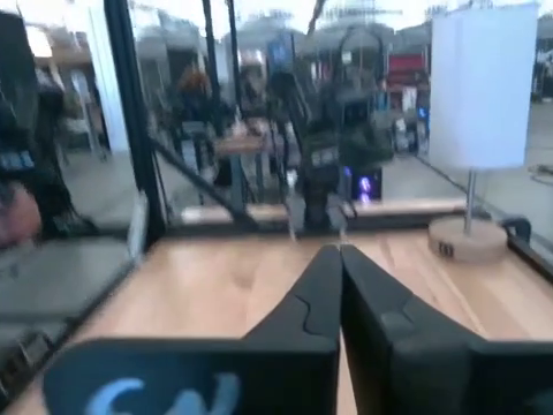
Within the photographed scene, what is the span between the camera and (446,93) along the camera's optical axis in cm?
50.0

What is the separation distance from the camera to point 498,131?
47.9 cm

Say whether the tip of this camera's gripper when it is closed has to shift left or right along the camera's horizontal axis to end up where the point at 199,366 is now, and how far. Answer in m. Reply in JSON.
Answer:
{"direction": "left", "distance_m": 0.024}

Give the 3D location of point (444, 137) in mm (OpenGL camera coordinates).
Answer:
(240, 99, -519)

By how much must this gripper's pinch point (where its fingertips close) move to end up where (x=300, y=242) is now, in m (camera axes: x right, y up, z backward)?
(0.021, -0.038, -0.488)

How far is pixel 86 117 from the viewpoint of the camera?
269.3 centimetres

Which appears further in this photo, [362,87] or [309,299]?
[362,87]

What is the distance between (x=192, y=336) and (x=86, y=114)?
269.3cm

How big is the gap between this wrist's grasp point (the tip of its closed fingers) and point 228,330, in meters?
0.353

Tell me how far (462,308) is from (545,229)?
2320mm

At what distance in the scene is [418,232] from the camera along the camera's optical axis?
598mm

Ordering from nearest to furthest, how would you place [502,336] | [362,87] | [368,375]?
[368,375]
[502,336]
[362,87]

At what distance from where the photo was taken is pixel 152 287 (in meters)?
0.524

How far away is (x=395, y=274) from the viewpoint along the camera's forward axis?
0.500 m

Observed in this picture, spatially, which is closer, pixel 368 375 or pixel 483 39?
pixel 368 375

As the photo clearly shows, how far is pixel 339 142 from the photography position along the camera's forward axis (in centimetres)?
55.6

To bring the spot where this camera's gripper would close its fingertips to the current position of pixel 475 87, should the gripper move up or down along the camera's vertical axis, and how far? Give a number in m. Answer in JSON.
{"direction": "up", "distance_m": 0.175}

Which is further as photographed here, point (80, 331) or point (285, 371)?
point (80, 331)

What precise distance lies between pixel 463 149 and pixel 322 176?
206 millimetres

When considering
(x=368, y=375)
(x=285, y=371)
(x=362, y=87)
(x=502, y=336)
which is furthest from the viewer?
(x=362, y=87)

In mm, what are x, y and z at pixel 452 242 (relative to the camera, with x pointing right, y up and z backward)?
(249, -50, -515)

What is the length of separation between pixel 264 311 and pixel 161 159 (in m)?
0.317

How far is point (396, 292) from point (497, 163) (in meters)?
0.504

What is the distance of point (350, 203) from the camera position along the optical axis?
61.3cm

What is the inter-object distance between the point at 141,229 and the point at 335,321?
0.588m

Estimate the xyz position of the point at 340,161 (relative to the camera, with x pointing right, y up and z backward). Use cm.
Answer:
(9.8, 6.9, -56.7)

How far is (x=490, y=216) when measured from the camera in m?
0.586
